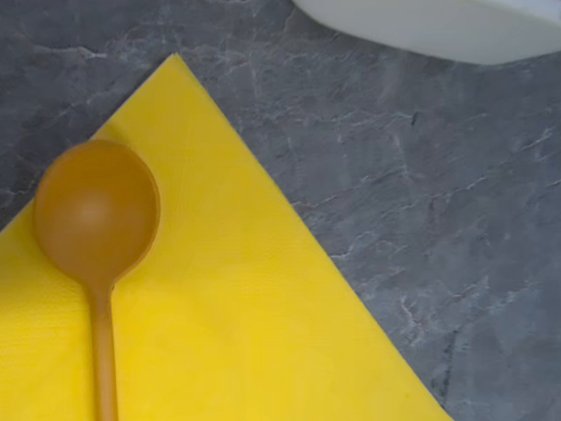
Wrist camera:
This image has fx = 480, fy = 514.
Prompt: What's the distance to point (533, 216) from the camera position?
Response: Its depth is about 271 millimetres.

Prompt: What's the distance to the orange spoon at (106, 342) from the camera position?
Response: Its depth is about 153 millimetres.

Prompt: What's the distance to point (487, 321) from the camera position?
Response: Its depth is about 257 millimetres.

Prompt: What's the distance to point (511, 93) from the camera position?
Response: Its depth is about 261 millimetres.

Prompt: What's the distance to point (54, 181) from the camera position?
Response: Its depth is about 135 millimetres.

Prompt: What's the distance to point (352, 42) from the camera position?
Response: Its depth is about 216 millimetres.

